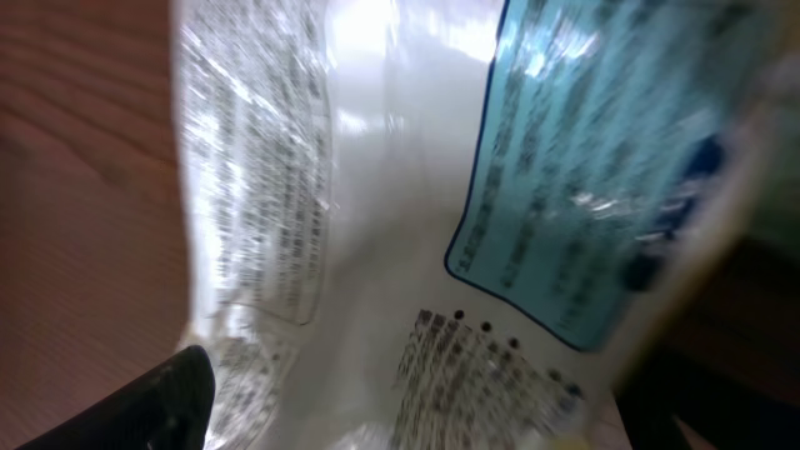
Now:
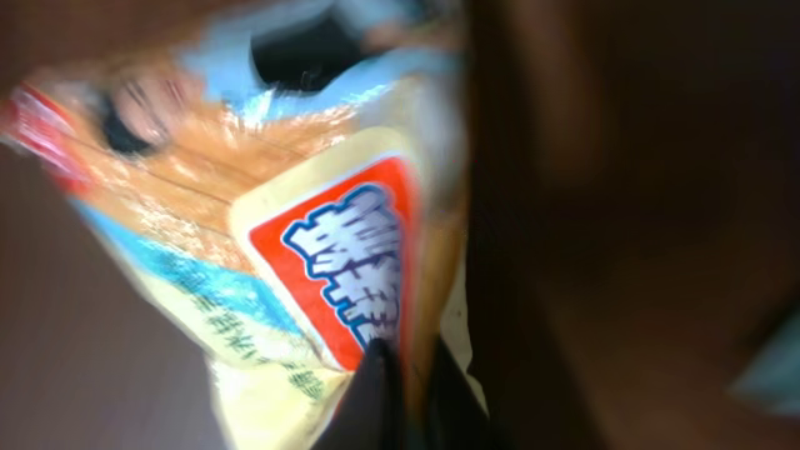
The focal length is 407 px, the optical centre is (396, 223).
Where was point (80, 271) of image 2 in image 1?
[46, 244]
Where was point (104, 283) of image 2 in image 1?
[59, 248]
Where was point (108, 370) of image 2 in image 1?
[70, 312]
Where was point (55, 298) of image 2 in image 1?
[38, 268]
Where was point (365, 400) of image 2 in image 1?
on the gripper
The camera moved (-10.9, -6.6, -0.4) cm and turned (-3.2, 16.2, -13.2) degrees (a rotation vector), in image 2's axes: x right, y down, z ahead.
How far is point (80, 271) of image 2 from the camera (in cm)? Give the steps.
In image 1: (46, 244)
Lens distortion: small
Corrected for the turn = (46, 244) rotated by (3.2, -16.2, 13.2) degrees = (-220, 96)
Shift in x = -220 − 80 = -300 px
Pixels from centre = -220 − 396 = -616 px
Depth = (focal length × move right − pixels from centre × move ahead) / shift = (407 × (-10.9) − (-616) × (-0.4)) / (-300) = (-4436.3 − 246.4) / (-300) = -4682.7 / (-300) = 15.6 cm
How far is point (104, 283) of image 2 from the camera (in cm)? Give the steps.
In image 1: (59, 248)
Lens distortion: small
Corrected for the turn = (59, 248) rotated by (3.2, -16.2, 13.2) degrees = (-197, 107)
Shift in x = -197 − 104 = -301 px
Pixels from centre = -197 − 396 = -593 px
Depth = (focal length × move right − pixels from centre × move ahead) / shift = (407 × (-10.9) − (-593) × (-0.4)) / (-301) = (-4436.3 − 237.2) / (-301) = -4673.5 / (-301) = 15.5 cm
